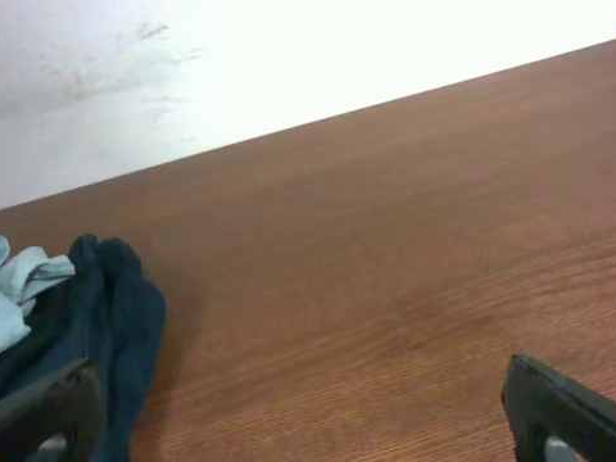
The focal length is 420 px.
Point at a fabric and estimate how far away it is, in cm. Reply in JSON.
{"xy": [31, 273], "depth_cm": 30.0}
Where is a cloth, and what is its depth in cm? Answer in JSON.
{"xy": [94, 320], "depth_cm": 29.3}
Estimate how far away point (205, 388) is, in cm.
28.5
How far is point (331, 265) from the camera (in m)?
0.359
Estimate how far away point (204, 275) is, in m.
0.382
